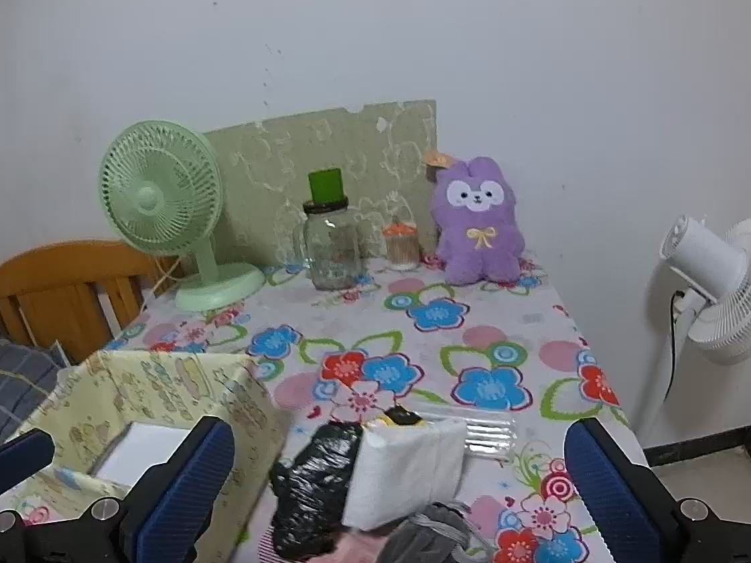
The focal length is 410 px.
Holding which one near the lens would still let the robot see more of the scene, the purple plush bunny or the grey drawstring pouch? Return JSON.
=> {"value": "the grey drawstring pouch"}
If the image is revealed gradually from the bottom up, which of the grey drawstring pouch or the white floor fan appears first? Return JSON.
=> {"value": "the grey drawstring pouch"}
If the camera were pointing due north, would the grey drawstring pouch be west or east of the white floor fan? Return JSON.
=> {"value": "west"}
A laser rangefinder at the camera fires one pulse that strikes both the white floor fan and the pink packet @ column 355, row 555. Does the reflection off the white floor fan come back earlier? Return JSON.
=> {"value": "no"}
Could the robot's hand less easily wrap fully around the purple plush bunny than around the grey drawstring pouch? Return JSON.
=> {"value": "yes"}
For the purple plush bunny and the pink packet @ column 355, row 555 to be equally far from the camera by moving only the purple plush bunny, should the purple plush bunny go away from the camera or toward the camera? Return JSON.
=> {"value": "toward the camera"}
